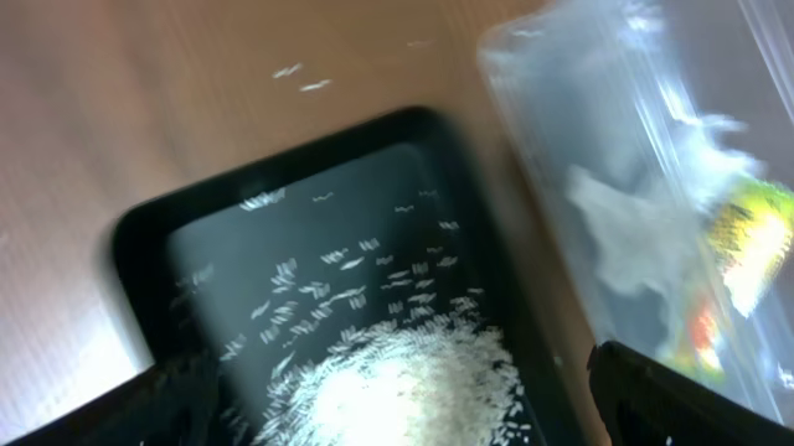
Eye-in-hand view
The off-center distance of the black tray at x=288, y=157 from the gripper centerline is 2.6 in to the left.
The yellow-green wrapper at x=751, y=229 is located 10.5 in from the end effector's fingertips.
In the gripper's forward direction, the gap from the tips to the black tray at x=288, y=157 measures 6.5 in.
